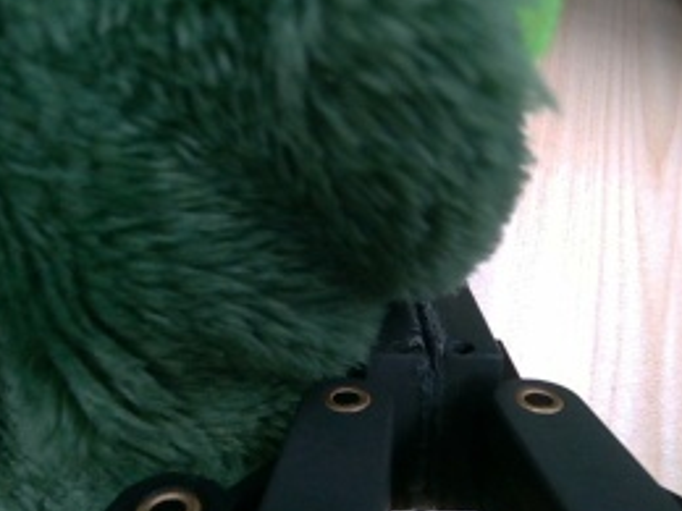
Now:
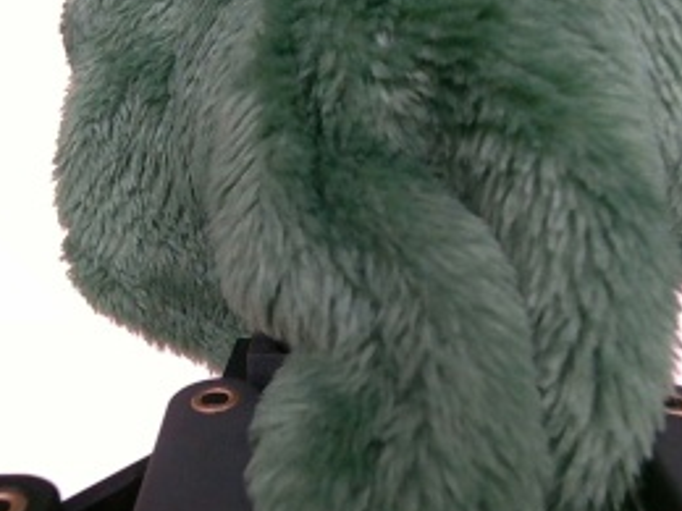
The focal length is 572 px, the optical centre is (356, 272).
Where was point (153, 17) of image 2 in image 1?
out of view
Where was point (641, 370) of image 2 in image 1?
moved
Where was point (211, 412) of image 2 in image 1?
on the gripper
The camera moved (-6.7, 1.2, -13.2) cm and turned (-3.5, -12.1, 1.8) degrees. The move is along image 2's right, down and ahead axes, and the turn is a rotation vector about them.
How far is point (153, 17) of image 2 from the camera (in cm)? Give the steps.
In image 1: out of view, so can't triangulate
Depth by eye ≈ 8.7 cm
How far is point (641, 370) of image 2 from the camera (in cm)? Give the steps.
In image 1: it moved, so can't triangulate
Depth by eye ≈ 6.7 cm
